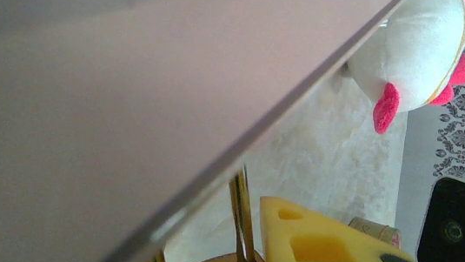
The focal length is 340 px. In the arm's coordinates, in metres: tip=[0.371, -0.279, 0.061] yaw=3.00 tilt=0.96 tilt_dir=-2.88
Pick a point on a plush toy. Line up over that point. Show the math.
Plush toy: pixel (411, 63)
Where the gripper would land: (107, 174)
Offset right in the image ≈ 0.199 m
Offset up in the image ≈ 0.034 m
Image right, in the arm's axes = (cos(yaw), sin(yaw)) = (cos(3.00), sin(3.00)) = (-0.990, 0.141)
Image up, in the arm's axes = (-sin(yaw), cos(yaw)) = (-0.141, -0.990)
Move = offset right × image right + offset up × image up = 0.199 × (-0.990, 0.141) + 0.034 × (-0.141, -0.990) = (-0.202, -0.006) m
Goal = tip + move = (0.371, -0.279) + (-0.202, -0.006) = (0.169, -0.285) m
Distance to move = √((-0.202)² + (-0.006)²) = 0.202 m
Already lined up (within 0.02 m)? 0.202 ≥ 0.02, so no
